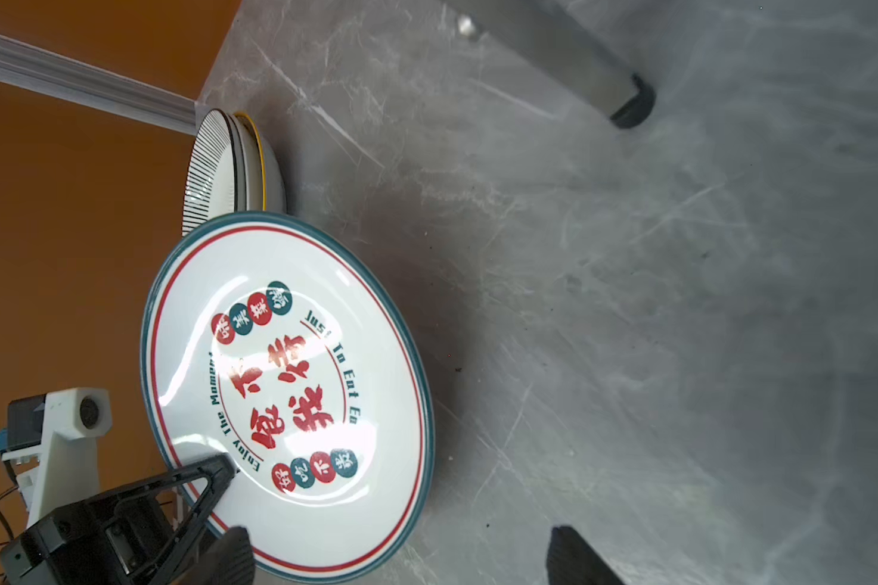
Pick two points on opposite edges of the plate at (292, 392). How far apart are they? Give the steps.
Physical size ~ 19.3 cm
Edges: (182, 244), (397, 548)
Size in pixels = sqrt((397 - 182)**2 + (548 - 244)**2) = 372 px
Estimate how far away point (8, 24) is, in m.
0.549
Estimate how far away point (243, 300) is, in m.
0.228
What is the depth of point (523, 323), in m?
0.192
